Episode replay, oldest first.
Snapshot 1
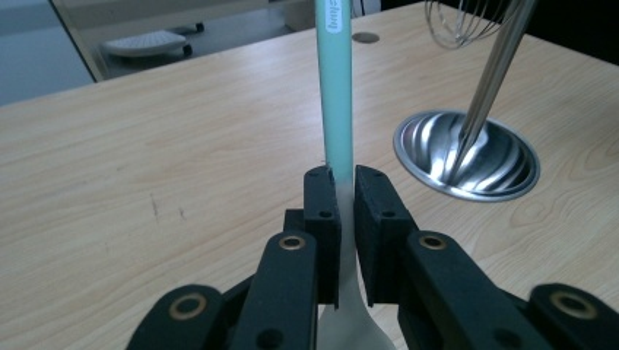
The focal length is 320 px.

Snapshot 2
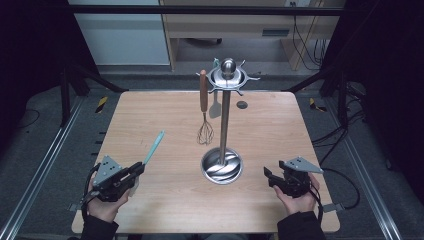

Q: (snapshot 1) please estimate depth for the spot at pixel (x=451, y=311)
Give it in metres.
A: 0.052 m
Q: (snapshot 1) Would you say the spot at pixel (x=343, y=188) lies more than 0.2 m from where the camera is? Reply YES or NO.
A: NO
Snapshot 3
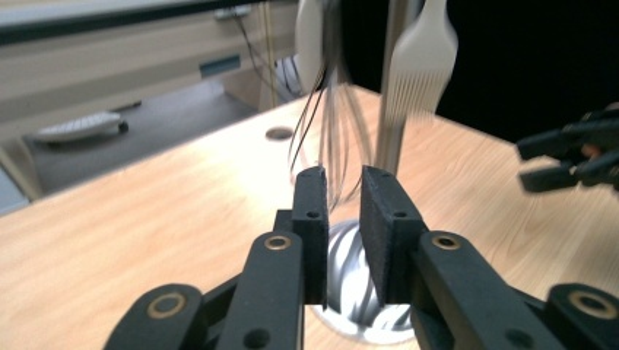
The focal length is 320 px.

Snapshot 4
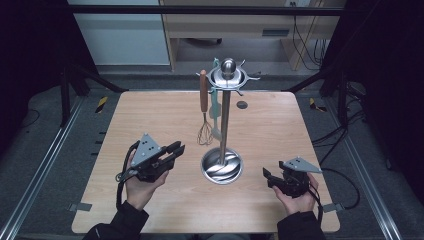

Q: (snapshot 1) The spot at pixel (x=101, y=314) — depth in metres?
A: 0.223 m
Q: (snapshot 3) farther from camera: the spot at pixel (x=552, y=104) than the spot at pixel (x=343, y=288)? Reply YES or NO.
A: YES
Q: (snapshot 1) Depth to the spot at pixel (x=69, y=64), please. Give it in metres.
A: 1.164 m
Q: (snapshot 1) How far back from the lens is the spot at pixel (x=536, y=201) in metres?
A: 0.290 m
